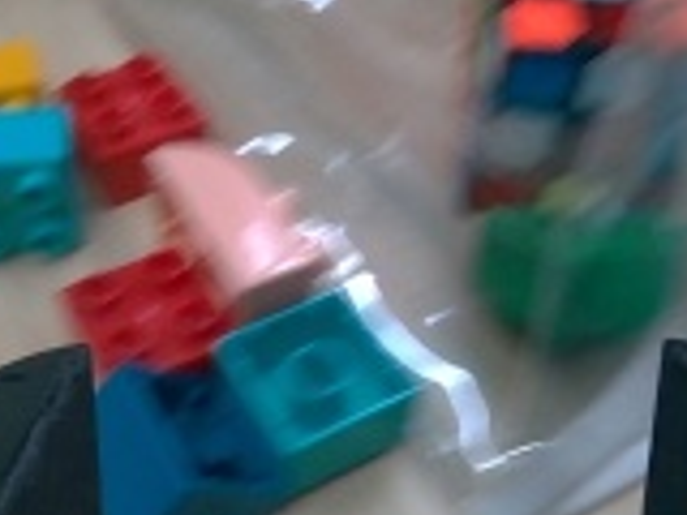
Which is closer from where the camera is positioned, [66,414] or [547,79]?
[66,414]

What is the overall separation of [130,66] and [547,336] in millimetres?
131

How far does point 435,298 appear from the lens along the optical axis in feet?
0.78

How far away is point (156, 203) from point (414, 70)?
0.11m

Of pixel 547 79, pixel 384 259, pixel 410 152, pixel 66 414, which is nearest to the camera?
pixel 66 414

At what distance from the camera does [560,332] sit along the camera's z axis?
0.22 metres

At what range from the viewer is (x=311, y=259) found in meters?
0.20

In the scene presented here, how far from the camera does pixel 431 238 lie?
0.824 ft

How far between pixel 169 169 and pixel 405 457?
85 mm

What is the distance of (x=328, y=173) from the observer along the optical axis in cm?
26.4

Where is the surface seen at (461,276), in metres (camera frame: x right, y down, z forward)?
(0.030, 0.005, 0.243)

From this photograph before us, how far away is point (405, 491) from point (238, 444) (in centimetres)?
3.8

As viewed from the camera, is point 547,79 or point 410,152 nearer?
point 547,79

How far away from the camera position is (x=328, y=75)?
293 mm

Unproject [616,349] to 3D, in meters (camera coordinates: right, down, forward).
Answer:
(0.066, 0.023, 0.231)

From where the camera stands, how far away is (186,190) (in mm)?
212

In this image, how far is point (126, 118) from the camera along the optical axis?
240mm

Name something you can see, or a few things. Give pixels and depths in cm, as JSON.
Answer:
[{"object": "green block", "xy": [577, 263], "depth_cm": 20.7}]
